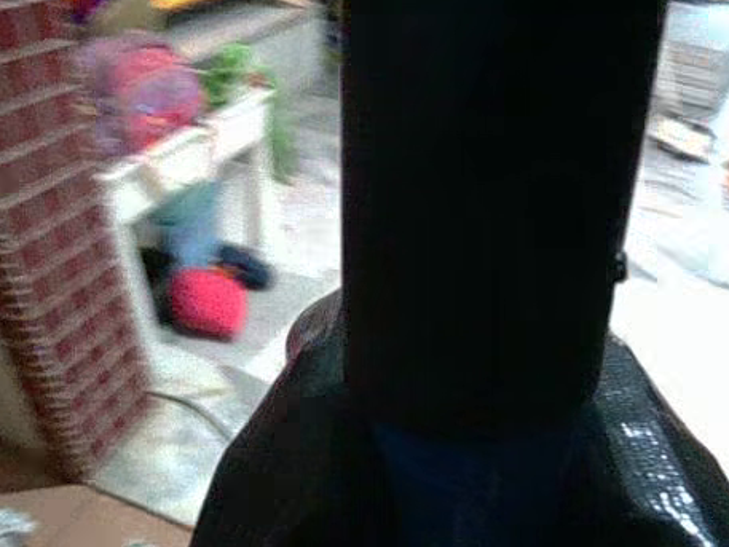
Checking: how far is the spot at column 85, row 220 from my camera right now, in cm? 85.9 centimetres
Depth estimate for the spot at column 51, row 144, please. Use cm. 78.0 centimetres
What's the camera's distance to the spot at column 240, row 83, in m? 1.165 metres
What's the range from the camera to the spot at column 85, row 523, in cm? 91.9 centimetres
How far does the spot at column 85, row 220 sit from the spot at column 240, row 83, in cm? 43.0 centimetres
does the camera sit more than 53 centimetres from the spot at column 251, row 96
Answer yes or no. Yes
